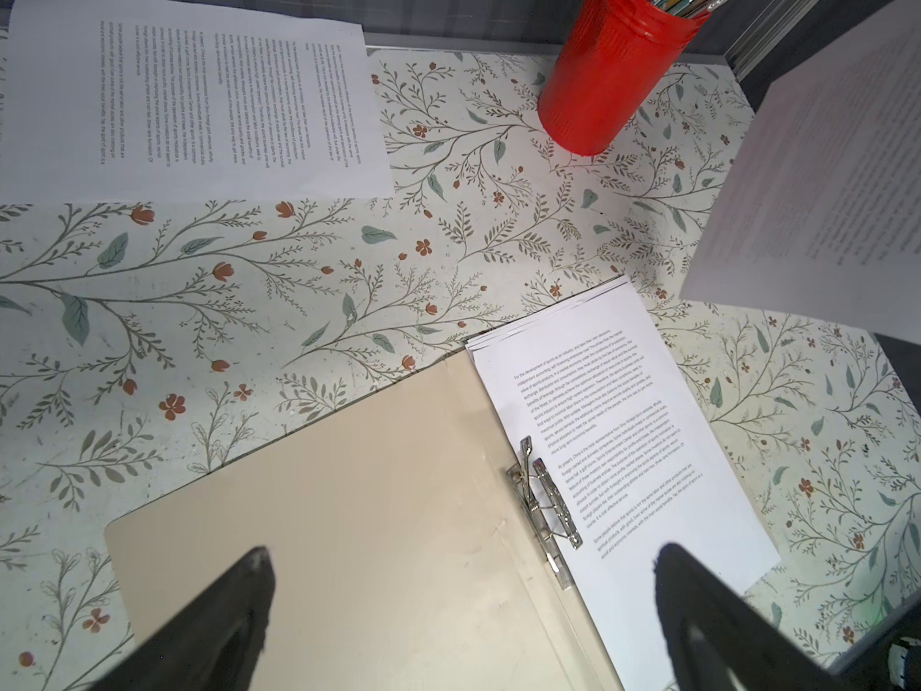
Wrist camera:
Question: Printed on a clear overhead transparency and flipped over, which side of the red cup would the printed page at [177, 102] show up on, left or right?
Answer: right

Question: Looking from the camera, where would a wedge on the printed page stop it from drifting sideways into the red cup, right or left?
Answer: right

